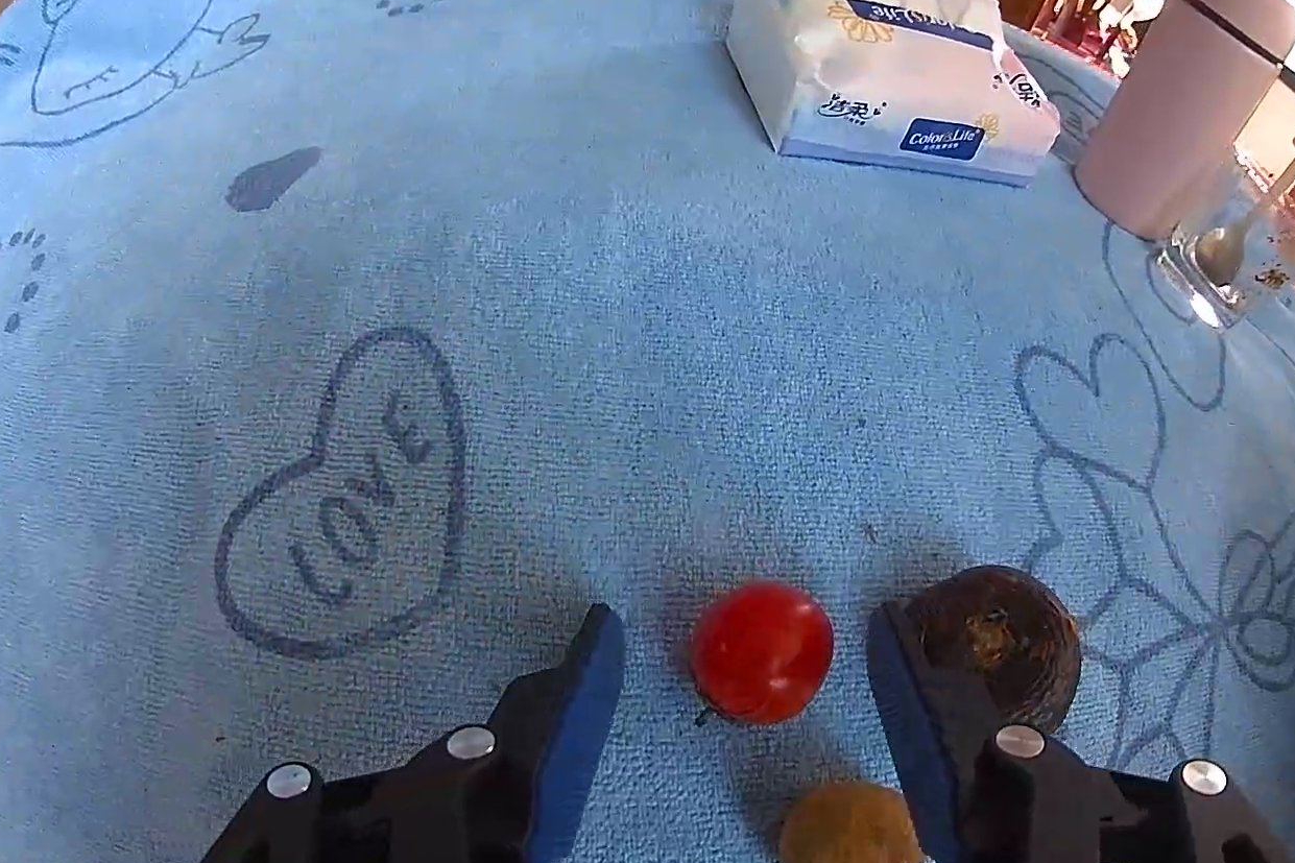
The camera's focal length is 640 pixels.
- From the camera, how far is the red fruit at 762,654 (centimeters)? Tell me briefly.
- The depth of the red fruit at 762,654 is 11 cm.
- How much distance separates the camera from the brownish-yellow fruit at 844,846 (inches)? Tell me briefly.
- The brownish-yellow fruit at 844,846 sits 4 in from the camera.
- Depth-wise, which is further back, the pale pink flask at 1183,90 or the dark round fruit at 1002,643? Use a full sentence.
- Of the pale pink flask at 1183,90 and the dark round fruit at 1002,643, the one with the larger depth is the pale pink flask.
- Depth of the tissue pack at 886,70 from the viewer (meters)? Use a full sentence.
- The distance between the lens and the tissue pack at 886,70 is 0.19 m.
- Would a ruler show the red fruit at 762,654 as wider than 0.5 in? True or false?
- True.
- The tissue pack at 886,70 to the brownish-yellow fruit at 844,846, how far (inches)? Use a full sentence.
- A string stretched from the tissue pack at 886,70 to the brownish-yellow fruit at 844,846 would measure 9 in.
